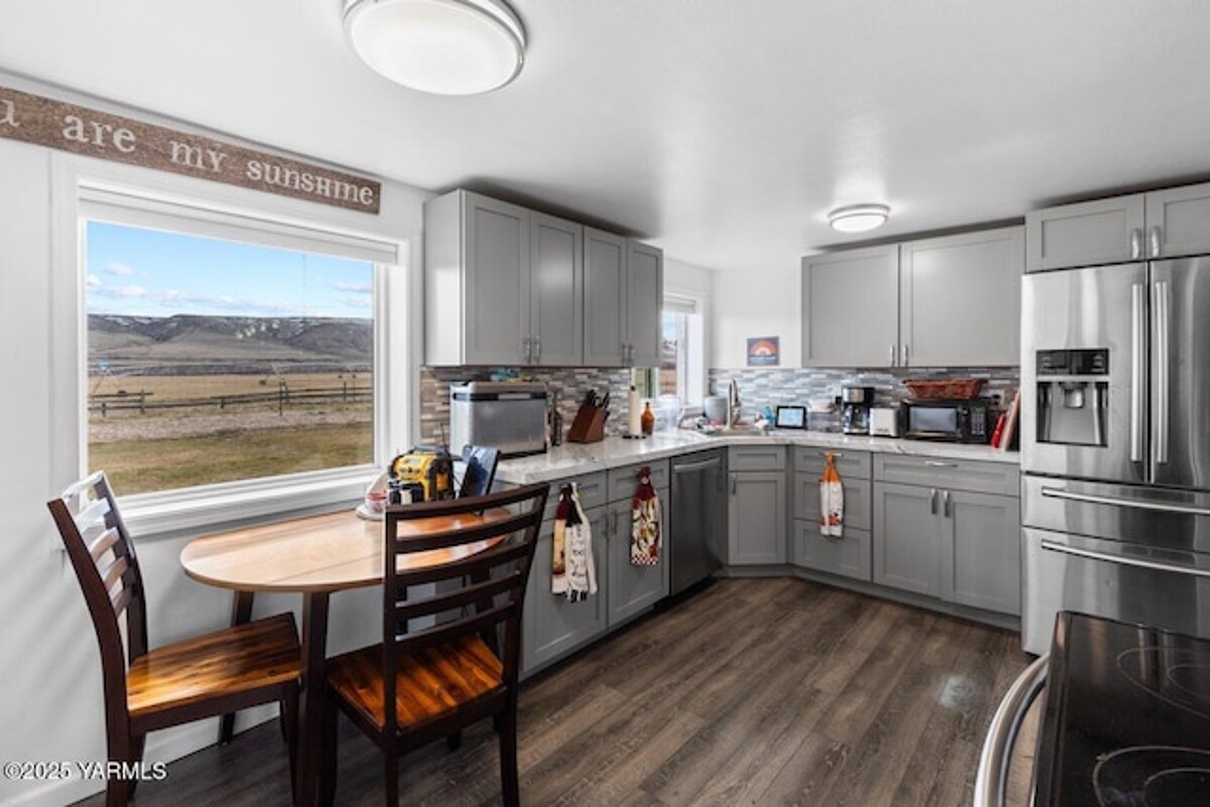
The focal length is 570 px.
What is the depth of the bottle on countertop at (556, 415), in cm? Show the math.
Endpoints: (556, 391), (555, 446)
Real size: about 32.6 cm
Size in pixels = sqrt((556 - 555)^2 + (446 - 391)^2) = 55 px
Depth = focal length * real size / size in pixels = 570 * 32.6 / 55 = 337.9 cm
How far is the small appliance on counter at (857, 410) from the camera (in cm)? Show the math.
Endpoints: (857, 385), (857, 434)
Real size: about 32.9 cm
Size in pixels = 434 - 385 = 49 px
Depth = focal length * real size / size in pixels = 570 * 32.9 / 49 = 382.7 cm
